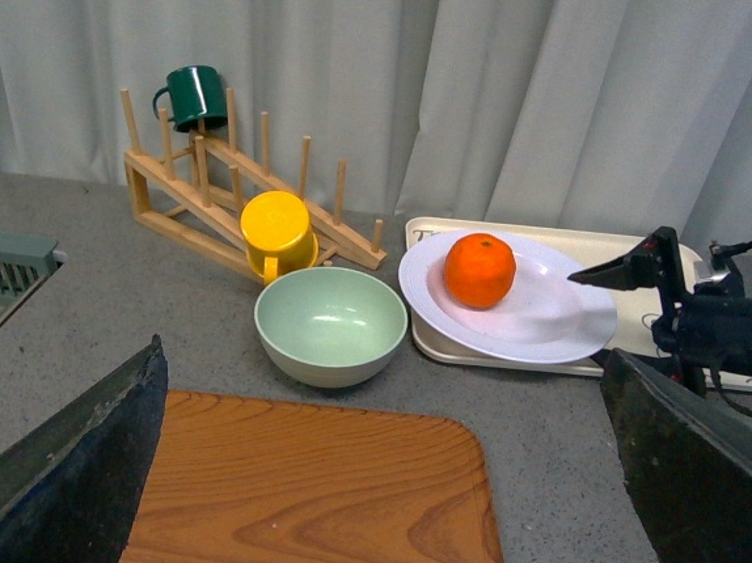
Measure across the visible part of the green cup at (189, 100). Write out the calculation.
Actual span: about 8.0 cm
Endpoints: (187, 67), (191, 130)
Span in pixels = sqrt((191 - 187)^2 + (130 - 67)^2) = 63 px
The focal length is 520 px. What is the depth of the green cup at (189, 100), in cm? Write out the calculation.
Distance = focal length * actual span / span in pixels = 520 * 8.0 / 63 = 66.0 cm
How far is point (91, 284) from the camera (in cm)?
58.8
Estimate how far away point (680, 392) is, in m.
0.083
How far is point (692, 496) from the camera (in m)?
0.076
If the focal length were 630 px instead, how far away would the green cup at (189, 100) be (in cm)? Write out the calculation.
Distance = focal length * actual span / span in pixels = 630 * 8.0 / 63 = 80.0 cm
